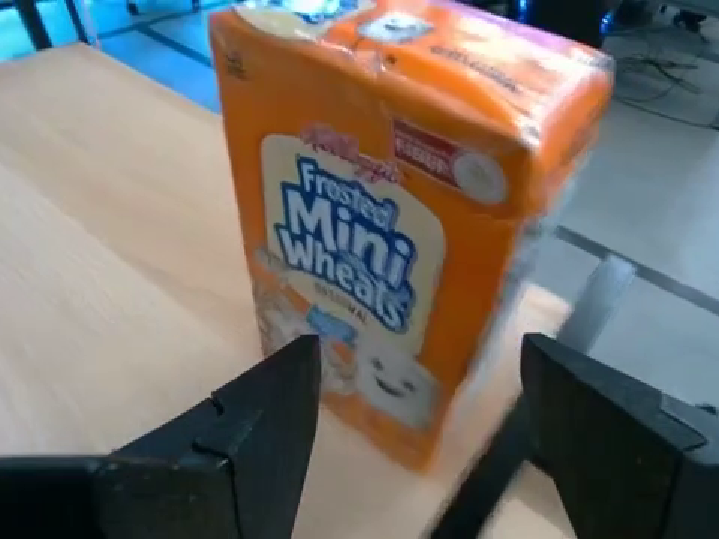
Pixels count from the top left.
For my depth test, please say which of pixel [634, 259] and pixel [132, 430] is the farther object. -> pixel [634, 259]
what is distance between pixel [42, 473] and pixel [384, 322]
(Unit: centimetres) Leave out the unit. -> 9.1
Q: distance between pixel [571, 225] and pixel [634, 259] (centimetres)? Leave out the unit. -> 24.6
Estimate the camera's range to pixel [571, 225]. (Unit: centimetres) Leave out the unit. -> 176.5
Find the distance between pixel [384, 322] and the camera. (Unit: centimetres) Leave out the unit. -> 12.2
